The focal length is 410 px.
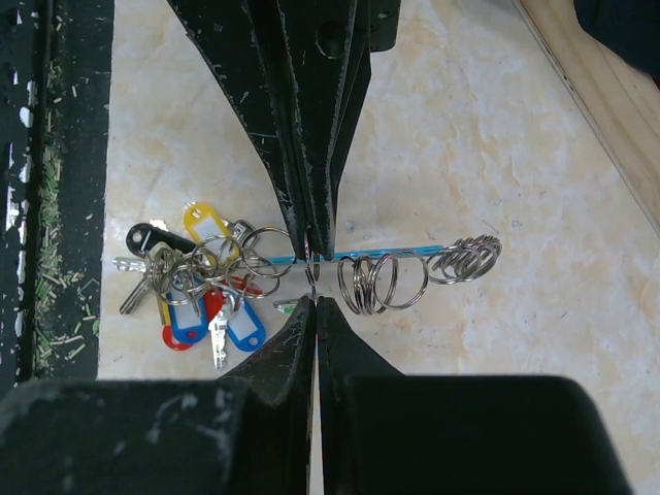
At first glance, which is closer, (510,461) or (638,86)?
(510,461)

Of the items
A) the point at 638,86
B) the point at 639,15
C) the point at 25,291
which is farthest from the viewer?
the point at 638,86

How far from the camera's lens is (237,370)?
84mm

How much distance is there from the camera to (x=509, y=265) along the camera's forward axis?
33.3cm

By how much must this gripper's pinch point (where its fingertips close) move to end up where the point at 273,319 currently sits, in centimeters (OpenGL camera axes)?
(-3.5, -2.7, -13.2)

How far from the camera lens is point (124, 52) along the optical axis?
0.260m

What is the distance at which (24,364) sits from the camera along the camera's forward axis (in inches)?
9.63

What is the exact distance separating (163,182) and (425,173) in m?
0.191

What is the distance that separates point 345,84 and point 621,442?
0.418 metres

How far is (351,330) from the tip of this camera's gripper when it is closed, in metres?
0.041

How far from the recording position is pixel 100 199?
268mm

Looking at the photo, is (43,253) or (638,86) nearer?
(43,253)

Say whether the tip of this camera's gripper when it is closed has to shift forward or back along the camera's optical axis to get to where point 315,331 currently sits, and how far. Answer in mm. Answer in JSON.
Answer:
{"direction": "back", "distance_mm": 32}

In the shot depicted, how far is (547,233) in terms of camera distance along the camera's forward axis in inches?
13.56

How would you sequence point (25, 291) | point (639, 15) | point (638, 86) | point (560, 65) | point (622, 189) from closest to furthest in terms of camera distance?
point (25, 291), point (639, 15), point (638, 86), point (560, 65), point (622, 189)

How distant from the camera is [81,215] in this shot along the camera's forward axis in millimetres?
265

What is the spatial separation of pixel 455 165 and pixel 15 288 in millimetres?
313

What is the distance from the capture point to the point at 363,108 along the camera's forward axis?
30.3cm

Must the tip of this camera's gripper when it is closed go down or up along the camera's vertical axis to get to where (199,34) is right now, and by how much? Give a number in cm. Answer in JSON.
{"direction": "up", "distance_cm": 7.3}

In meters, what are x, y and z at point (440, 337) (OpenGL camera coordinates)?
(0.086, -0.068, -0.314)

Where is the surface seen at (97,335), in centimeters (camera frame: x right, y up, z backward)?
(-15.3, -5.6, -26.4)

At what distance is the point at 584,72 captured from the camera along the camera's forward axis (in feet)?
1.093

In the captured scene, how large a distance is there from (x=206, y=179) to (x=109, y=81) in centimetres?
9.4

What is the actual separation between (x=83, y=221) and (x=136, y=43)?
122mm

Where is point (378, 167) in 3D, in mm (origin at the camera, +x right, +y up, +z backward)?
(37, 63, -305)

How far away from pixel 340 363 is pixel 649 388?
1.382ft
